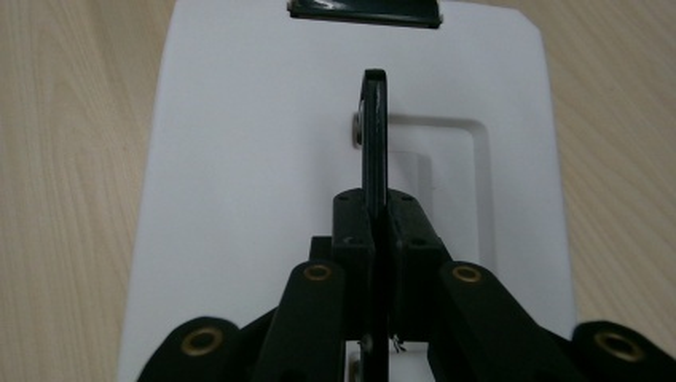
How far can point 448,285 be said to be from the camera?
6.8 centimetres

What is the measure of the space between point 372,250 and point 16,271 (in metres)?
0.21

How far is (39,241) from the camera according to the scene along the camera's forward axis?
190mm

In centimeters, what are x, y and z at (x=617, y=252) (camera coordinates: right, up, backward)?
(15.6, -3.4, -19.1)

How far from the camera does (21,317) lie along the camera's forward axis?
0.18 meters

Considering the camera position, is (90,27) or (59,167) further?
(90,27)

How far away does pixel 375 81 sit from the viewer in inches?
4.29

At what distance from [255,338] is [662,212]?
24.4 cm

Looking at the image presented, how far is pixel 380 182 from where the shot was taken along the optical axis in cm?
9.9

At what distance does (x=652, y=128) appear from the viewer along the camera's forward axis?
214mm

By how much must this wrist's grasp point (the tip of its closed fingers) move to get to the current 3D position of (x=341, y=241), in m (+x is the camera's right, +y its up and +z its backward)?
(-0.008, -0.005, 0.033)

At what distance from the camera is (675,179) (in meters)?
0.20

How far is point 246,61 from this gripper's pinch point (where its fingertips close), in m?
0.12

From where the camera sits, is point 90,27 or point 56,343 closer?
point 56,343

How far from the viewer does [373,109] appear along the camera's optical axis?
0.11 meters

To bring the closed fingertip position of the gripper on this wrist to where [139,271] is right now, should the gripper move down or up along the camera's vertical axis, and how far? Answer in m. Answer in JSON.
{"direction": "down", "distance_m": 0.031}

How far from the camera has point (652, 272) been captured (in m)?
0.19

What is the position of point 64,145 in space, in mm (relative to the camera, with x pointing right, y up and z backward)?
(-164, 27, -206)

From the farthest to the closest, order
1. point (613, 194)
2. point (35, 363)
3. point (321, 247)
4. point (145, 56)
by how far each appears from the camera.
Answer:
point (145, 56), point (613, 194), point (35, 363), point (321, 247)

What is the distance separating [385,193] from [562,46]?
213 millimetres

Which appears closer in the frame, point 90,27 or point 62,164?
point 62,164

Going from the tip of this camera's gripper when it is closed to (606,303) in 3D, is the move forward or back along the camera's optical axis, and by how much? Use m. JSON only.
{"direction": "forward", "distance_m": 0.071}

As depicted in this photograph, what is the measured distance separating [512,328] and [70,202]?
0.23 m

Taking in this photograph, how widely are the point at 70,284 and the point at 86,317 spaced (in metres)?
0.02

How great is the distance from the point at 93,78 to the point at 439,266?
245 millimetres

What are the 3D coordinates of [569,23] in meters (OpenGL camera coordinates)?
(0.160, 0.115, -0.236)

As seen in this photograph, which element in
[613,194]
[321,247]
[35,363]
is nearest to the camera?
[321,247]
